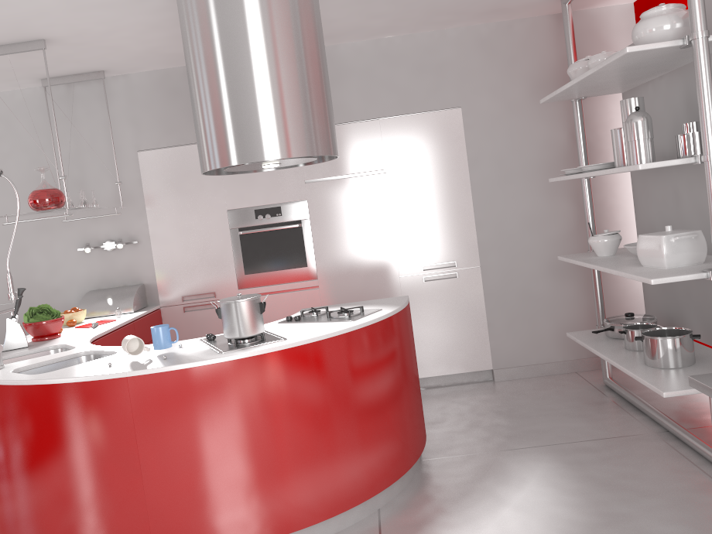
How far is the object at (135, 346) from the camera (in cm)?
298.1
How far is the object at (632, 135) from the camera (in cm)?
340.6
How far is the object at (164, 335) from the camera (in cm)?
305.5
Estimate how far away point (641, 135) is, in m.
3.179
